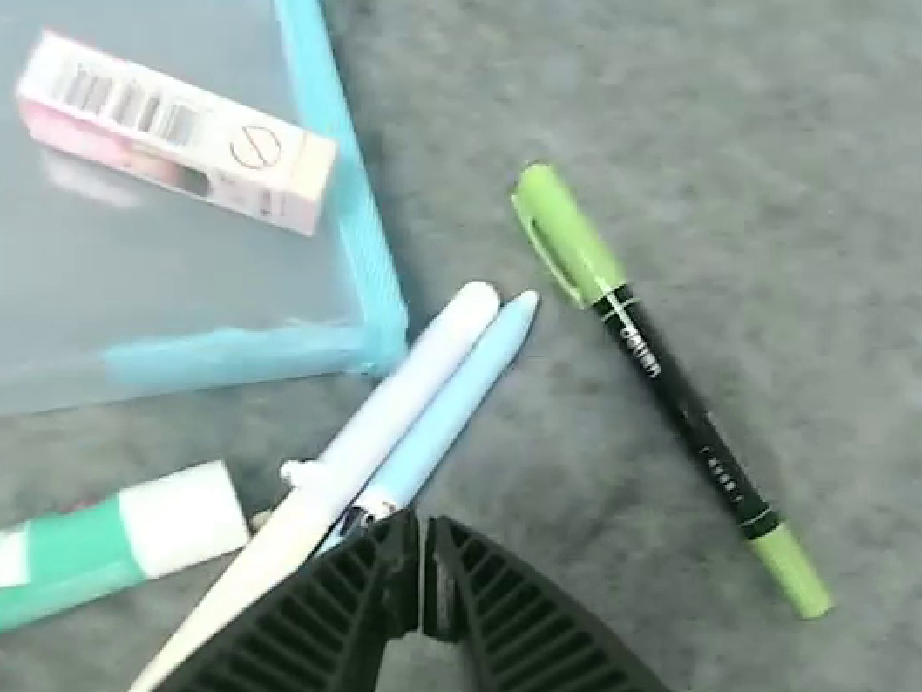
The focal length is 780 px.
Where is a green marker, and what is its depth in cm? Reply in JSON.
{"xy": [563, 237], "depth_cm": 21.3}
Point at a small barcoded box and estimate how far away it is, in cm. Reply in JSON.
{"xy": [91, 105], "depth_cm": 17.3}
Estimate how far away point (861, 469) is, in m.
0.230
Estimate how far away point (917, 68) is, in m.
0.276
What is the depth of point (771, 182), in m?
0.246
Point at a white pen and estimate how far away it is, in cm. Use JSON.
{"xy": [297, 525], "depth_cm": 17.3}
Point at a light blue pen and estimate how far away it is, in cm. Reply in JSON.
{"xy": [401, 476], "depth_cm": 18.4}
